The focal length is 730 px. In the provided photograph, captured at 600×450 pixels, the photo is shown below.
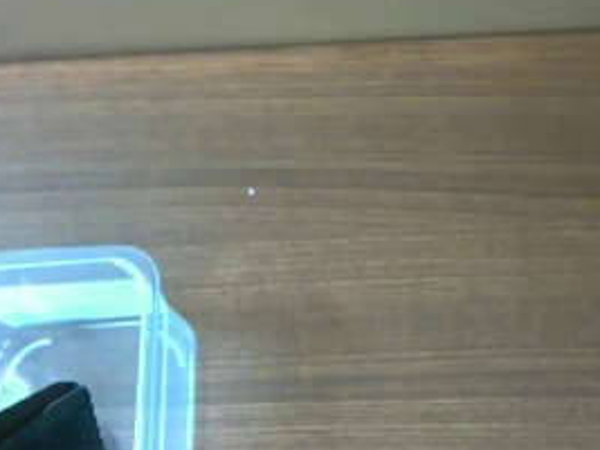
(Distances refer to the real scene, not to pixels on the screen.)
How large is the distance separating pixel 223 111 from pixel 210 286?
11.9 cm

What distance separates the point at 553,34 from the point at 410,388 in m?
0.260

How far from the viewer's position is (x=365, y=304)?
439 millimetres

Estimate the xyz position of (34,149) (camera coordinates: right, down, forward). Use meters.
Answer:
(-0.166, -0.050, 0.509)

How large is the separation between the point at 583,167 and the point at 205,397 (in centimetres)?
26.6

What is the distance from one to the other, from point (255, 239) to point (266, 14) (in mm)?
146

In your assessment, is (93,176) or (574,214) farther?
(93,176)

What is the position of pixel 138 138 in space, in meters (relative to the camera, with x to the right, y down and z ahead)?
(-0.102, -0.057, 0.501)

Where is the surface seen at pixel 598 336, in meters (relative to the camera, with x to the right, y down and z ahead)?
(0.175, 0.066, 0.410)

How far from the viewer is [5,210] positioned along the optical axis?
497 millimetres

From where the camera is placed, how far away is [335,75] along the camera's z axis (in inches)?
19.54

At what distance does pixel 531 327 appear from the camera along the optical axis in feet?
1.372

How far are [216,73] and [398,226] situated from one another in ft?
0.547

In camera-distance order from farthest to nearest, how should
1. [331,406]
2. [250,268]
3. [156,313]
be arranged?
[250,268], [331,406], [156,313]

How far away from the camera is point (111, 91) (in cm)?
51.7

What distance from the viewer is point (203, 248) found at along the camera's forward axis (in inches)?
18.39

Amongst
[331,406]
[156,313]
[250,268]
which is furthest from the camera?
[250,268]

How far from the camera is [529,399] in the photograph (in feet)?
1.330

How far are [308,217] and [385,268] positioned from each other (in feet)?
0.192

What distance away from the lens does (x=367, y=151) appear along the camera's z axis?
18.61 inches

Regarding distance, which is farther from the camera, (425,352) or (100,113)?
(100,113)

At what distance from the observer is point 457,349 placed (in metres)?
0.422

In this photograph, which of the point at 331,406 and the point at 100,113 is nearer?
the point at 331,406
